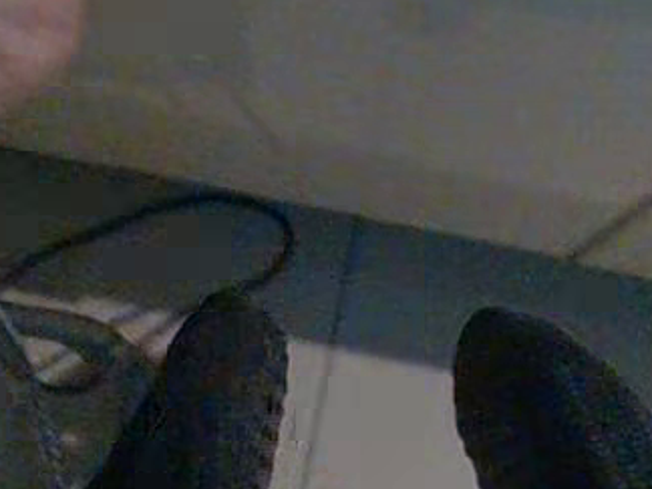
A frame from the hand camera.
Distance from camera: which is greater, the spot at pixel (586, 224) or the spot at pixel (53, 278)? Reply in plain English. The spot at pixel (53, 278) is more distant.
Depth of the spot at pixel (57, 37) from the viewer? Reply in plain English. Depth: 189 mm.
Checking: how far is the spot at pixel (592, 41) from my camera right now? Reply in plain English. Maybe 312 mm.
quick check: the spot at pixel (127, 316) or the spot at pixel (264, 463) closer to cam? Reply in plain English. The spot at pixel (264, 463) is closer.
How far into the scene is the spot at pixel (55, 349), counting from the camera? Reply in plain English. Somewhere near 589 mm.
